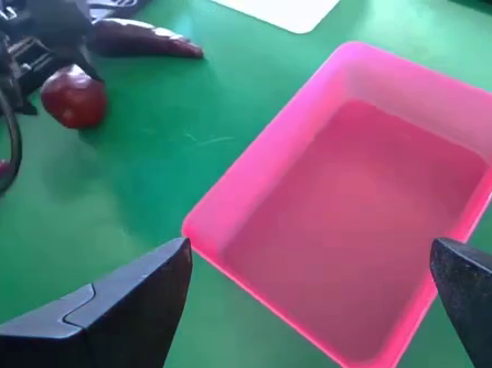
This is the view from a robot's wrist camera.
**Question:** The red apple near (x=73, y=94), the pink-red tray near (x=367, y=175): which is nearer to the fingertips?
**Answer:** the pink-red tray

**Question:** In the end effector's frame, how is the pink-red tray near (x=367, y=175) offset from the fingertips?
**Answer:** right 70 mm, down 50 mm and forward 252 mm

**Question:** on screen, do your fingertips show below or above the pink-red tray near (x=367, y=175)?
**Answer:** below

